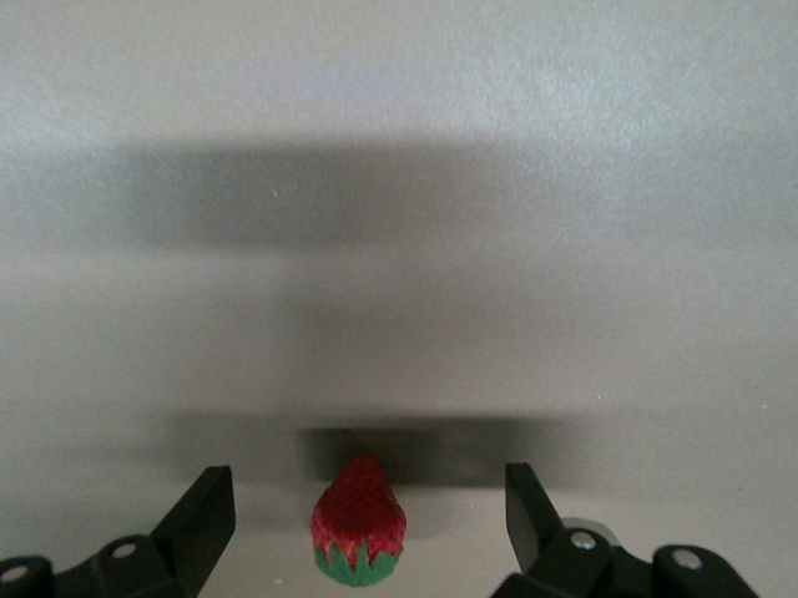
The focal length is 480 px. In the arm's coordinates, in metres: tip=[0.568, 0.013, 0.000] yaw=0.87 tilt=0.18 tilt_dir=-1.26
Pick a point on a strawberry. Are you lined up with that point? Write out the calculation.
Strawberry: at (358, 523)
Where the gripper would land: (370, 476)
Gap right in the picture: about -0.001 m
Gap up in the picture: about -0.005 m
Picture right, in the arm's axes = (cos(yaw), sin(yaw)) = (cos(0.87), sin(0.87)) = (0.645, 0.764)
Picture up, in the arm's axes = (-sin(yaw), cos(yaw)) = (-0.764, 0.645)
Move = gap right * picture right + gap up * picture up = -0.001 * (0.645, 0.764) + (-0.005) * (-0.764, 0.645) = (0.003, -0.004) m
New position = tip + move = (0.568, 0.013) + (0.003, -0.004) = (0.571, 0.009) m
Distance to move = sqrt(0.003^2 + (-0.004)^2) = 0.005 m
Lined up (within 0.02 m)? 0.005 < 0.02, so yes
